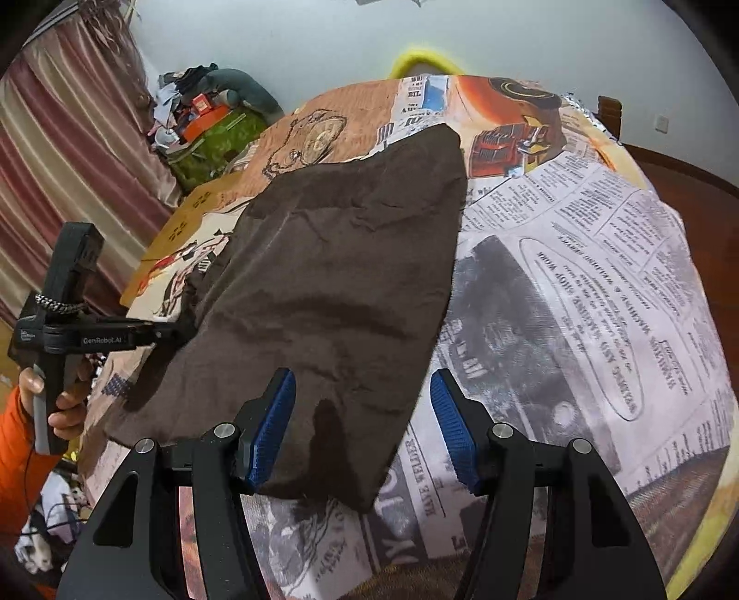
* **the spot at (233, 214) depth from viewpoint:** 53 cm
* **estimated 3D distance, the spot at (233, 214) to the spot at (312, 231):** 39 cm
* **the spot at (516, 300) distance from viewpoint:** 15 cm
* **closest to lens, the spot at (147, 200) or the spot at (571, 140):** the spot at (571, 140)
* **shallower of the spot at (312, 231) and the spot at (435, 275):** the spot at (435, 275)
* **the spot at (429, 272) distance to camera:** 18 cm
